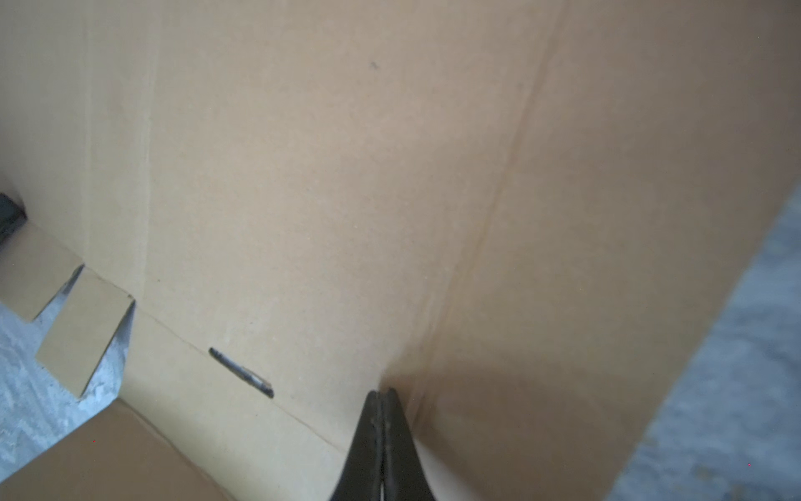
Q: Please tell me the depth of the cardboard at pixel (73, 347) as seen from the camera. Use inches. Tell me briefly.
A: 6.4 in, roughly.
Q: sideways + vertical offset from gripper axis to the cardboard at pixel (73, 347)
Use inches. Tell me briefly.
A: Go 6.9 in to the left and 1.4 in down.
